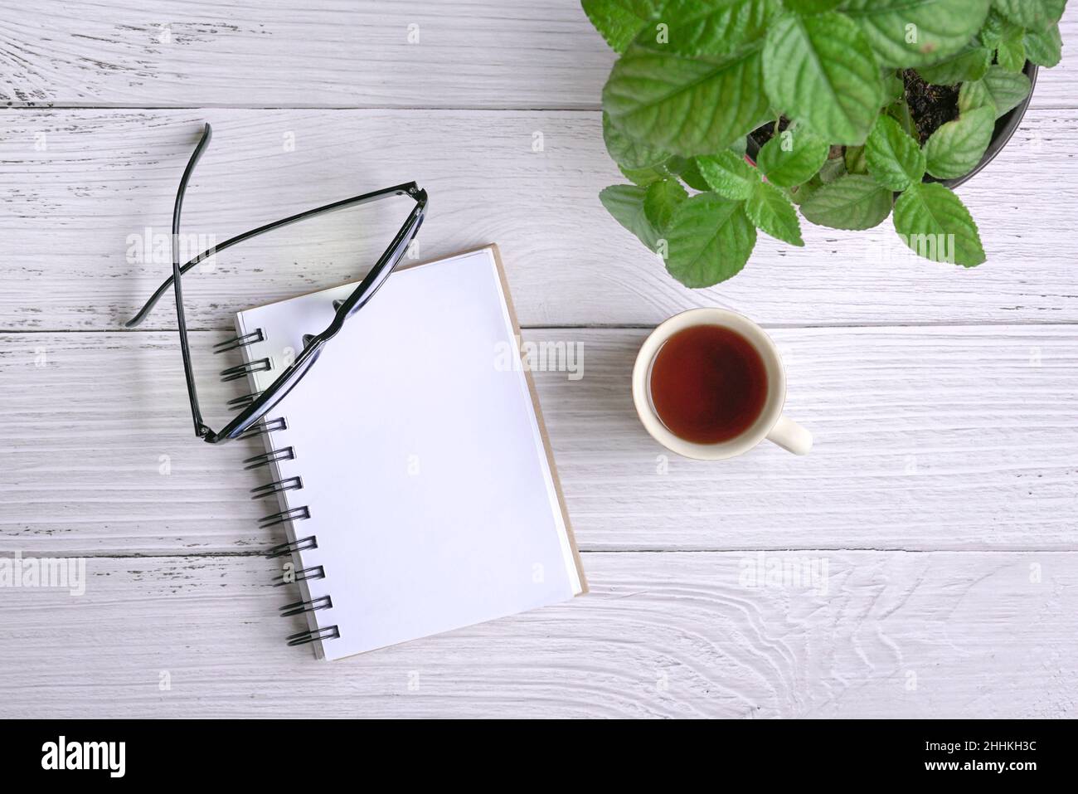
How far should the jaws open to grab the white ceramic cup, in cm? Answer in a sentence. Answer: Side to side, the width of the white ceramic cup is about 6.0 cm.
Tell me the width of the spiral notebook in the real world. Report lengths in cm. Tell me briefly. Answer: The true width of the spiral notebook is 12.7 cm.
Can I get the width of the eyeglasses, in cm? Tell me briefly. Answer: The real width of the eyeglasses is roughly 12.5 cm.
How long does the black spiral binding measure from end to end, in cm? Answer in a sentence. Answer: In real life, the black spiral binding is about 13.4 cm long.
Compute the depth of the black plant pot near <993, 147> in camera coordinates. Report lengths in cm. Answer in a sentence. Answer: From where the picture was taken, the black plant pot near <993, 147> is about 43.3 cm away.
